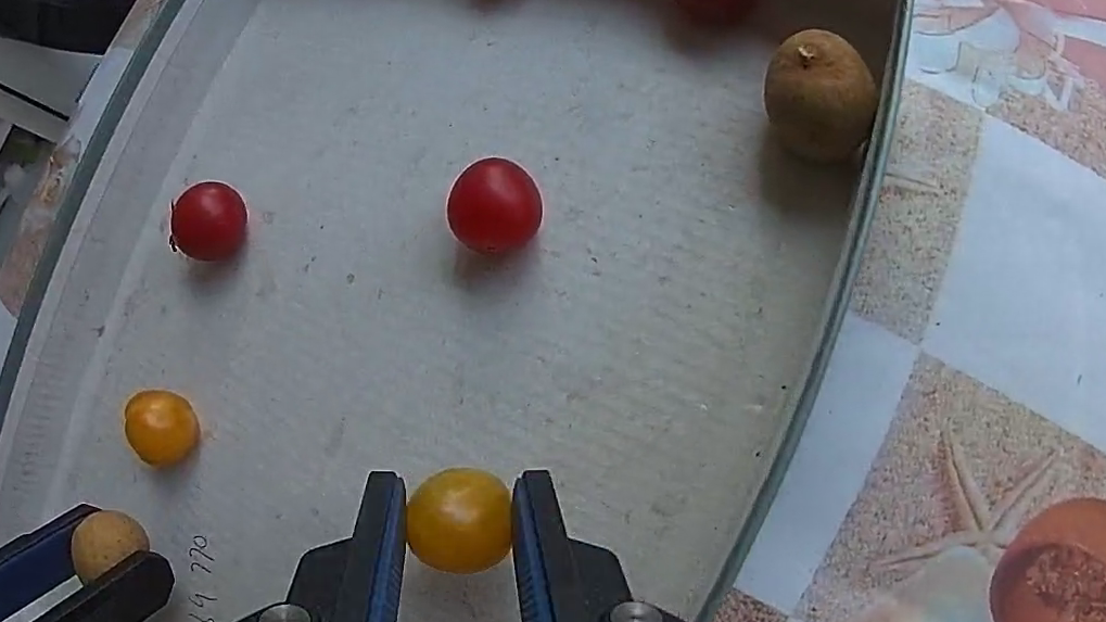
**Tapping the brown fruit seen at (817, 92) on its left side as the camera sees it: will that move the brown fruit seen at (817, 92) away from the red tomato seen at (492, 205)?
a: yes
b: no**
a

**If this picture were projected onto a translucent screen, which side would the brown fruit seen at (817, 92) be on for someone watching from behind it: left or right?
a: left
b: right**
a

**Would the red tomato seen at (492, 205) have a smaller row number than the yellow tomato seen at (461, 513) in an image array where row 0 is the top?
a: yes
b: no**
a

